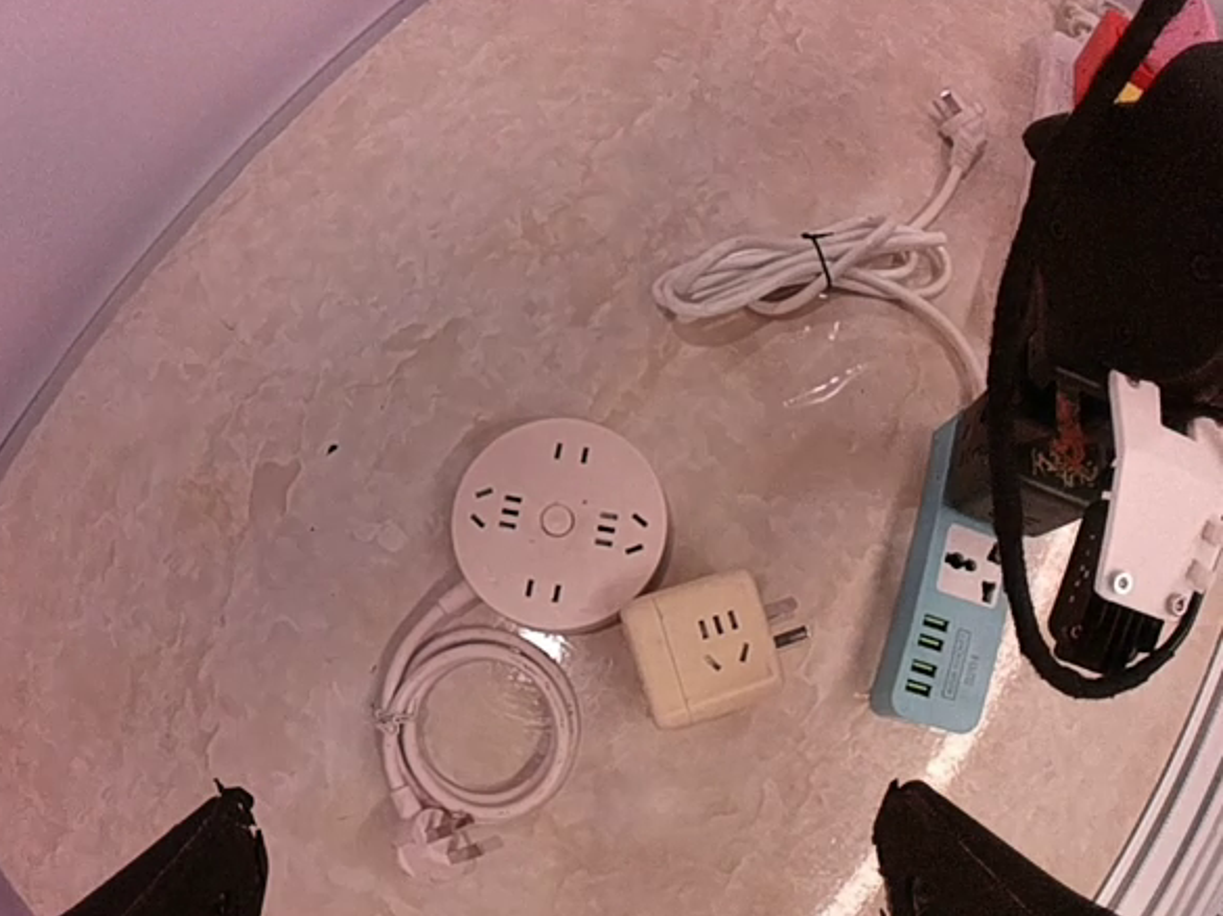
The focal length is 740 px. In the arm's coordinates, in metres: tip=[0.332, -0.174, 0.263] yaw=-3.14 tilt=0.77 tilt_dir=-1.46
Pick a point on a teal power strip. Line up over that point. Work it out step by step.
Teal power strip: at (933, 682)
Spot straight below the gripper: (623, 740)
Error right in the image ~ 0.145 m
Error up in the image ~ 0.016 m
Image right, in the arm's axes = (cos(yaw), sin(yaw)) = (cos(-3.14), sin(-3.14)) = (-1.000, -0.002)
Image up, in the arm's axes = (-sin(yaw), cos(yaw)) = (0.002, -1.000)
Move = error right * image right + error up * image up = 0.145 * (-1.000, -0.002) + 0.016 * (0.002, -1.000) = (-0.145, -0.016) m
Target = tip + move = (0.332, -0.174) + (-0.145, -0.016) = (0.187, -0.190) m
Distance to move = sqrt((-0.145)**2 + (-0.016)**2) = 0.146 m
Lined up to begin with (within 0.02 m)? 0.146 >= 0.02, so no
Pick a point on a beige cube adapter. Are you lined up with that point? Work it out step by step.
Beige cube adapter: at (701, 638)
Spot straight below the gripper: (623, 740)
Error right in the image ~ 0.035 m
Error up in the image ~ 0.043 m
Image right, in the arm's axes = (cos(yaw), sin(yaw)) = (cos(-3.14), sin(-3.14)) = (-1.000, -0.002)
Image up, in the arm's axes = (-sin(yaw), cos(yaw)) = (0.002, -1.000)
Move = error right * image right + error up * image up = 0.035 * (-1.000, -0.002) + 0.043 * (0.002, -1.000) = (-0.035, -0.043) m
Target = tip + move = (0.332, -0.174) + (-0.035, -0.043) = (0.297, -0.217) m
Distance to move = sqrt((-0.035)**2 + (-0.043)**2) = 0.055 m
Lined up (within 0.02 m)? 0.055 >= 0.02, so no
